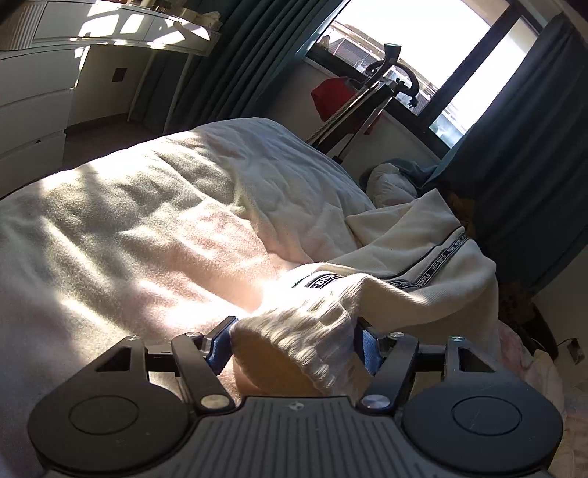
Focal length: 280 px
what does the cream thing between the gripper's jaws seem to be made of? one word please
fabric
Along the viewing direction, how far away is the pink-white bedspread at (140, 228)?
0.2 metres.
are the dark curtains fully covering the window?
no, they're pulled open and daylight is coming in.
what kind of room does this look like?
it looks like a bedroom, with a bed beside a window.
